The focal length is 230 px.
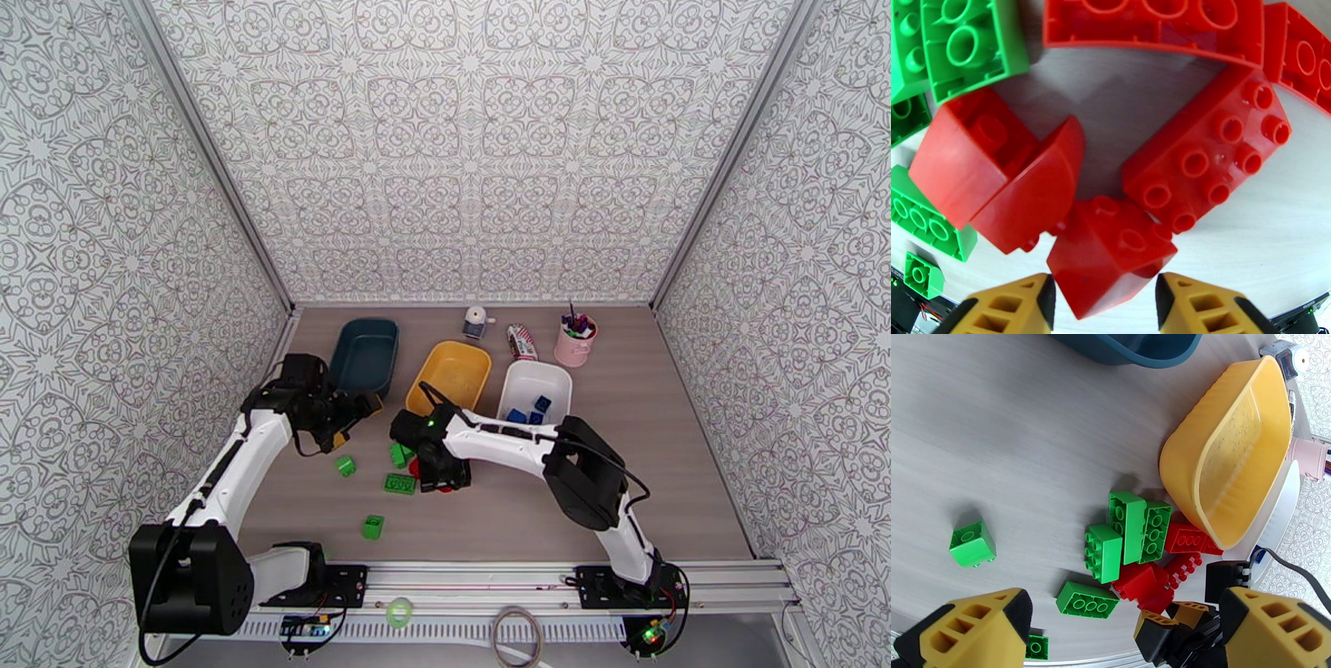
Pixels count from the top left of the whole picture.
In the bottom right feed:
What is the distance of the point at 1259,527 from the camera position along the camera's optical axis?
0.311 m

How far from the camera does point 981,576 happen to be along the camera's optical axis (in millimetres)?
174

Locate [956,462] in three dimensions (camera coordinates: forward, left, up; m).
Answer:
(0.139, 0.121, 0.024)

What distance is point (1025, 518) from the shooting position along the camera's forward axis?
183 mm

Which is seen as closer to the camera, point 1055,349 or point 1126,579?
point 1055,349

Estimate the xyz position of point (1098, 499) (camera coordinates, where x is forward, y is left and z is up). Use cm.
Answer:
(21.4, 1.9, -0.3)

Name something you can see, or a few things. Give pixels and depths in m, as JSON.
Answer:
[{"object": "yellow container", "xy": [1227, 460], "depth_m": 0.300}]

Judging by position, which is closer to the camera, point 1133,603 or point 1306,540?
point 1133,603

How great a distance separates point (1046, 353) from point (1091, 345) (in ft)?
0.140

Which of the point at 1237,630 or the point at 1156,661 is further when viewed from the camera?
the point at 1156,661

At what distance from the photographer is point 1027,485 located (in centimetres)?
17.6

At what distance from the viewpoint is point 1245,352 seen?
0.266 meters

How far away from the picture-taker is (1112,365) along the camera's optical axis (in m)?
0.174

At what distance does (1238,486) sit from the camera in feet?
1.023

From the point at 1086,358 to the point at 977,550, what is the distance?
172 millimetres

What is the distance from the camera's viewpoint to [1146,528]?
0.233 m

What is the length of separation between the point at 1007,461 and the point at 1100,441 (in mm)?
81
